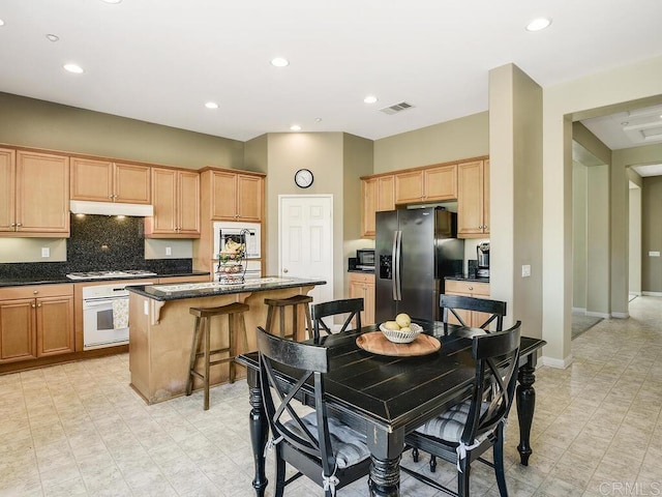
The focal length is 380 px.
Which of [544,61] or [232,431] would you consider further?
[544,61]

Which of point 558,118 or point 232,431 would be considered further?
point 558,118

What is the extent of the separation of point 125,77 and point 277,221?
8.64ft

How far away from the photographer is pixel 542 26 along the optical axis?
2898 mm

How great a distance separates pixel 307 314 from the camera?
418 cm

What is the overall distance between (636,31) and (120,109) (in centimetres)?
535

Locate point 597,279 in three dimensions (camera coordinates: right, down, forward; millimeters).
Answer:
(4764, 546, 6715)

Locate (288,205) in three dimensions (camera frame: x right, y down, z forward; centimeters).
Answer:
(-65, -65, 571)

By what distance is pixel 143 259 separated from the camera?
206 inches

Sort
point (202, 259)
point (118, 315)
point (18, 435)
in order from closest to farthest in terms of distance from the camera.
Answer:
point (18, 435) < point (118, 315) < point (202, 259)

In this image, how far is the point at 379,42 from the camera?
10.5 ft

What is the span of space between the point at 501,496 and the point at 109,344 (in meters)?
4.25

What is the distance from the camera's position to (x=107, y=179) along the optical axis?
464cm

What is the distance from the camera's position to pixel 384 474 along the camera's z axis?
1.35 meters

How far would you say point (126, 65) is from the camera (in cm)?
356

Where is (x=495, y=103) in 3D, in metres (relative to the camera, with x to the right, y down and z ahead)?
(1.59, -1.40, 3.63)

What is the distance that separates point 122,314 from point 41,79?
8.57ft

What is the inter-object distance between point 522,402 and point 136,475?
2274 millimetres

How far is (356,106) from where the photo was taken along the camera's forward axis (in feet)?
15.3

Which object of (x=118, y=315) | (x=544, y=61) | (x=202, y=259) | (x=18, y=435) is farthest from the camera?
(x=202, y=259)

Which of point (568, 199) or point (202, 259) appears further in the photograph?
point (202, 259)

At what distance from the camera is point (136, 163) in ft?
15.9

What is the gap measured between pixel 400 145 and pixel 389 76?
2.05 metres
